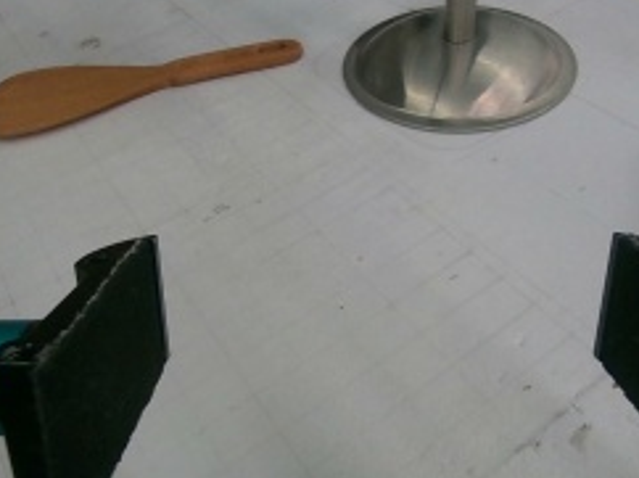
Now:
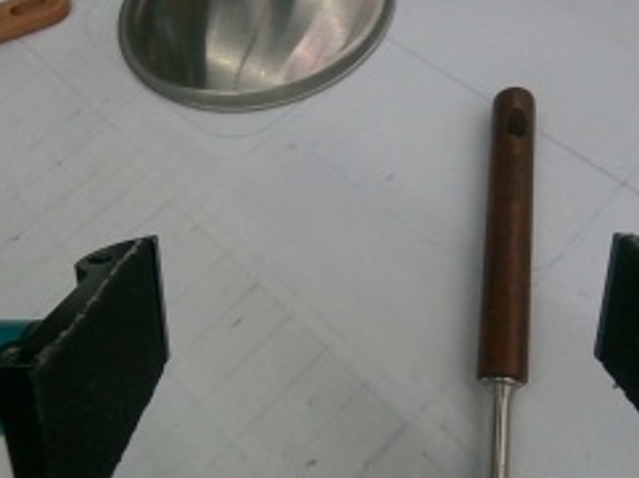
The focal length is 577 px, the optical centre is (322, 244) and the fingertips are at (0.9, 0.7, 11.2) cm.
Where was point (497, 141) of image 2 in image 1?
out of view
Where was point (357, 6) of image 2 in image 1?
[542, 70]
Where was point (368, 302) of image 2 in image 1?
[570, 274]
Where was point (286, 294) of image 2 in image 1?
[496, 261]
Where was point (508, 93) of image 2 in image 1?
out of view
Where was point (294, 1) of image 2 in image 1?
[474, 61]
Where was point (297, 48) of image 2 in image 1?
[482, 96]
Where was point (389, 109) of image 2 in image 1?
[577, 143]
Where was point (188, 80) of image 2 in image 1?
[406, 106]
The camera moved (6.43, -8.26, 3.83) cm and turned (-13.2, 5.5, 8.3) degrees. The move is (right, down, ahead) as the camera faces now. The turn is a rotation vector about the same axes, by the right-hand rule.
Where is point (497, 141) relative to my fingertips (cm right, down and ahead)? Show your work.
Same point in image 1: out of view, so can't triangulate
Estimated depth ≈ 23.2 cm
Right of the camera = (x - centre x) · depth / focal length = (497 - 322) · 23.2 / 577 = 7.0 cm
Down from the camera = (y - centre y) · depth / focal length = (141 - 244) · 23.2 / 577 = -4.1 cm
From the fingertips = (right, down, depth) - fingertips = (7.0, -4.1, 23.2) - (0.9, 0.7, 11.2) = (6.1, -4.8, 12.0) cm
Between the fingers? no
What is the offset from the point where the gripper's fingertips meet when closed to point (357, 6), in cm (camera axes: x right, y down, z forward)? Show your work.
Same point in image 1: (542, 70)
Lens distortion: small
Without the rotation = (542, 70) rotated by (13.2, -5.5, -8.3) degrees = (462, -110)
Shift in y = -110 - 6 = -116 px
Pixels from centre = -110 - 244 = -354 px
Depth = (focal length · move down - pixels from centre · move ahead) / shift = (577 · (-8.26) - (-354) · 3.83) / (-116) = (-4766.02 - (-1355.82)) / (-116) = -3410.2 / (-116) = 29.4 cm
Right of the camera = (x - centre x) · depth / focal length = (357 - 322) · 29.4 / 577 = 1.8 cm
Down from the camera = (y - centre y) · depth / focal length = (6 - 244) · 29.4 / 577 = -12.1 cm
From the fingertips = (right, down, depth) - fingertips = (1.8, -12.1, 29.4) - (0.9, 0.7, 11.2) = (0.9, -12.8, 18.2) cm
Between the fingers? no
